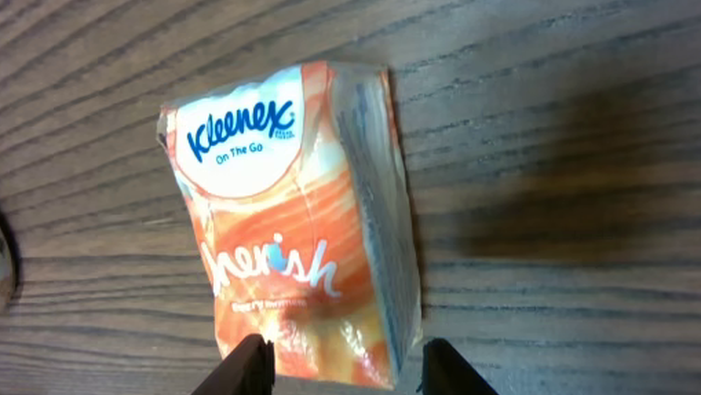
Operator: Find the distance between pixel <427, 200> and the camera. Tell me briefly.
Robot: Around 115 millimeters.
Operator: Of pixel <141, 119> and pixel <624, 138>, which one is farther from the camera? Tell me briefly.
Robot: Pixel <141, 119> lies farther out.
Operator: What distance separates pixel <524, 277> from the camera? Tell me briefly.
Robot: That's 111 millimeters.
Operator: camera-to-pixel <53, 99> minus camera-to-pixel <557, 322>? Tell me briefly.
Robot: 43 millimeters farther.
Operator: is pixel <336, 40> further away than 77 millimeters from cam
Robot: yes
